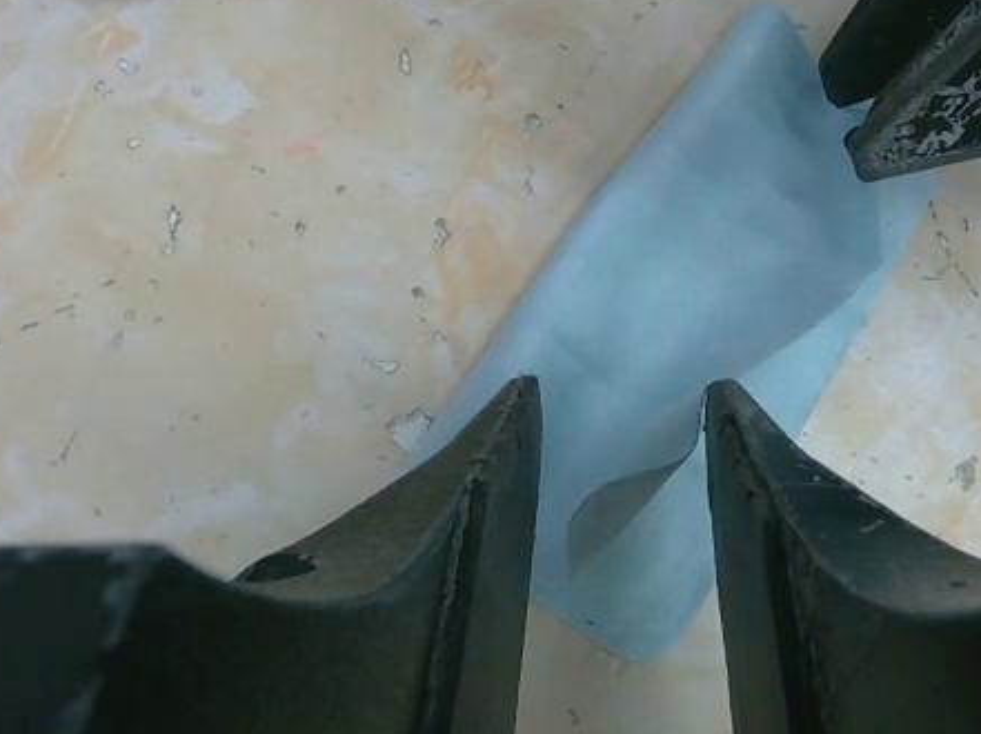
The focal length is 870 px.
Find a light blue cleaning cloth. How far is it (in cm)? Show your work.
Location: (732, 254)
Edges: (565, 241), (810, 410)
Span in the image = sqrt((810 - 565)**2 + (410 - 241)**2) = 298 px
Actual span ~ 6.3 cm
Depth = focal length * actual span / span in the image = 870 * 6.3 / 298 = 18.4 cm
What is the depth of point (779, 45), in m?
0.206
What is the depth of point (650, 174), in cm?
19.3
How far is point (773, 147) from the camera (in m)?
0.202
